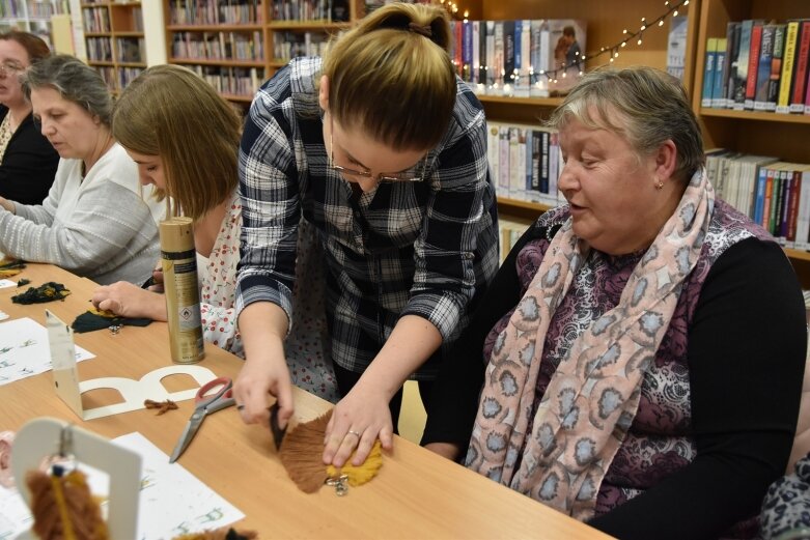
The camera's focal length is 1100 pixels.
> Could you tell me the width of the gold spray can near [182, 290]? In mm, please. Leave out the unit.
53
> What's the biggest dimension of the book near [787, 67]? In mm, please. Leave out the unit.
220
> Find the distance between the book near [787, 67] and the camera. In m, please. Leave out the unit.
2.599
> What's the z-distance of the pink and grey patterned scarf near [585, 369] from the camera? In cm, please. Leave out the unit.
165.5
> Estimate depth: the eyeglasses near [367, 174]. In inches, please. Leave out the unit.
63.0
